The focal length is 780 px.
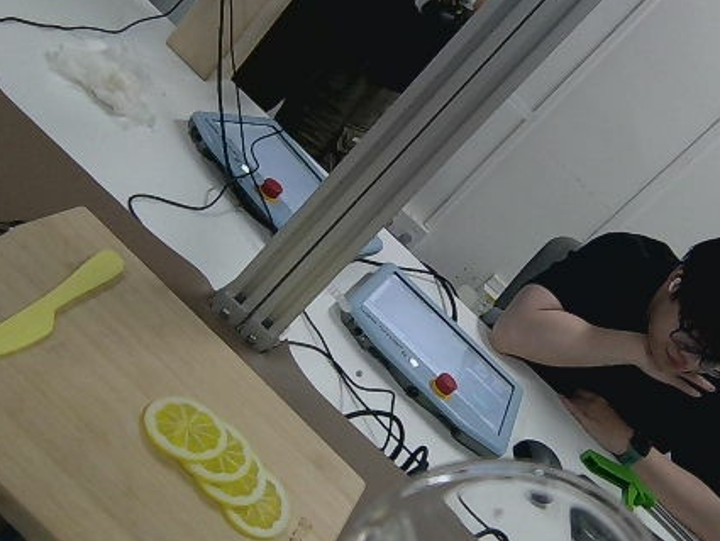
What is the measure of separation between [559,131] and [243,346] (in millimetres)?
1969

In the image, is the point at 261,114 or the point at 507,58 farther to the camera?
the point at 261,114

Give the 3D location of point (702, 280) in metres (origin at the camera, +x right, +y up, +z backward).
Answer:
(0.497, -0.015, -1.104)

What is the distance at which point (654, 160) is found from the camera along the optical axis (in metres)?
2.387

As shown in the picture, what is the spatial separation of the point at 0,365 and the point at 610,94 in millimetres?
2195

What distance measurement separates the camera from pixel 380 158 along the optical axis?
617 mm

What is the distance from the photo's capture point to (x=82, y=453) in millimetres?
493

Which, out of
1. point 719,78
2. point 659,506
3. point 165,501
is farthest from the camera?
point 719,78

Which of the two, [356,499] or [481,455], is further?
[481,455]

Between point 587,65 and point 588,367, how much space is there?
1291 mm

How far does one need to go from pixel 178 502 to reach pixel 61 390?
10.3 cm

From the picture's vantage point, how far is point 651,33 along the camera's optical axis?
2274mm

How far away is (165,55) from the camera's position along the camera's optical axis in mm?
1281

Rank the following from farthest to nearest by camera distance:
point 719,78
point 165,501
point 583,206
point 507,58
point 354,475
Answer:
point 583,206
point 719,78
point 354,475
point 507,58
point 165,501

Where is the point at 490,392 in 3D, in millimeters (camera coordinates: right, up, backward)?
(192, -179, -1145)

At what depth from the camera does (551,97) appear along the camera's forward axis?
7.907 feet

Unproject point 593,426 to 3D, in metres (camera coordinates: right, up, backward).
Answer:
(0.410, -0.274, -1.356)

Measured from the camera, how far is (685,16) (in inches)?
87.88

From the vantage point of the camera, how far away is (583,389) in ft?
4.606

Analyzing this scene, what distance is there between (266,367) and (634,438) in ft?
2.957

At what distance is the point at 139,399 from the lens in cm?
55.4

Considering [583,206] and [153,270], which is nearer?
[153,270]

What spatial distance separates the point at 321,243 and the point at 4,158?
0.268m
